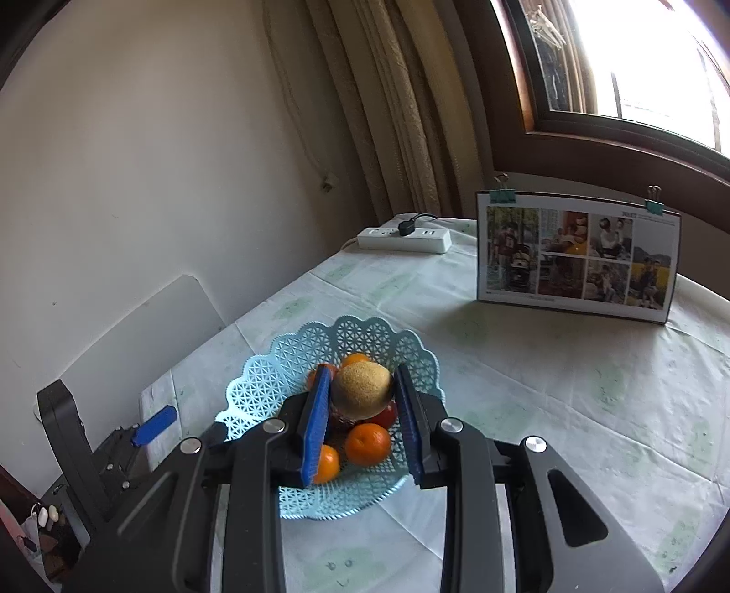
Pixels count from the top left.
### What's the distance to pixel [319, 304] from the camera position (m)? No need to be exact. Answer in a sentence.
In this image, the depth of pixel [319, 304] is roughly 0.45 metres.

### Which of pixel [397, 233] and pixel [221, 241] is at the front, depth-wise? Answer in a sentence.
Of the two, pixel [397, 233] and pixel [221, 241], the one nearest the camera is pixel [397, 233].

### Pixel [278, 141] is how far from the camera (m)? No need to be exact. Answer in a sentence.
Pixel [278, 141] sits 0.68 metres from the camera.

### how far pixel [221, 241] from pixel [455, 319]
(in m) No need to be exact. Answer in a sentence.
From pixel [221, 241] to pixel [455, 319] it is 0.63 metres.

